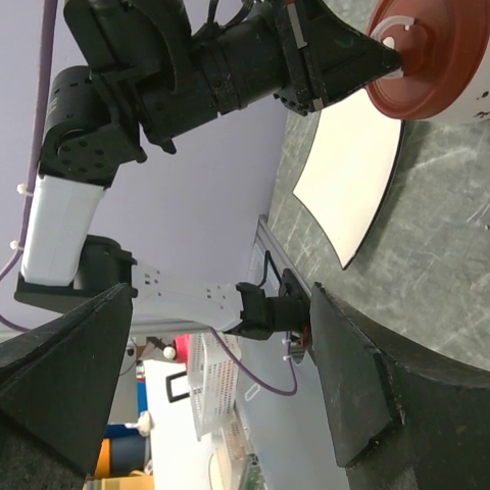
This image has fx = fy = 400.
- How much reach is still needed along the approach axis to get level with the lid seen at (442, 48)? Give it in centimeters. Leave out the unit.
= 21.9
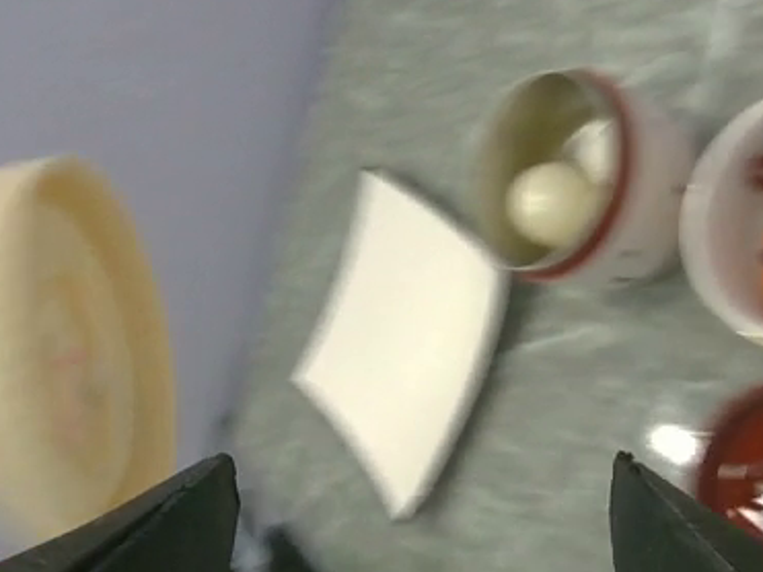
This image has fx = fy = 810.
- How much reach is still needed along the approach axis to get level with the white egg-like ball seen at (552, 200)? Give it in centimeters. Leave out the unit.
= 29.0
